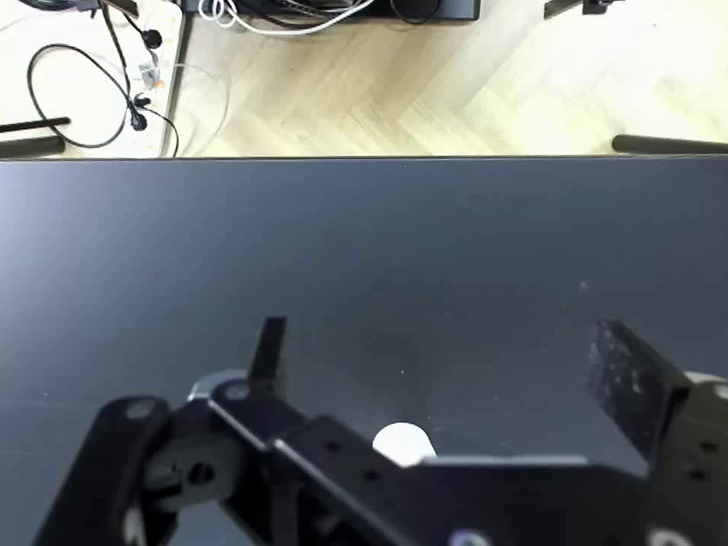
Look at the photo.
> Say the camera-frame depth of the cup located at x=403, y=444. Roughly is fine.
approx. 56cm
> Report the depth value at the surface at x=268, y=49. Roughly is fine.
approx. 141cm
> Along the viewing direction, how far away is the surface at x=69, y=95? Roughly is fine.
approx. 144cm
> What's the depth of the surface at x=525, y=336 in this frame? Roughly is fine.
approx. 55cm
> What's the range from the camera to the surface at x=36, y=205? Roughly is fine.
approx. 49cm
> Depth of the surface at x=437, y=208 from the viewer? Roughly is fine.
approx. 51cm
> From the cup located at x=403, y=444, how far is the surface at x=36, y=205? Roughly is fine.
approx. 41cm
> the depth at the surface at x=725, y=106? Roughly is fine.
approx. 149cm
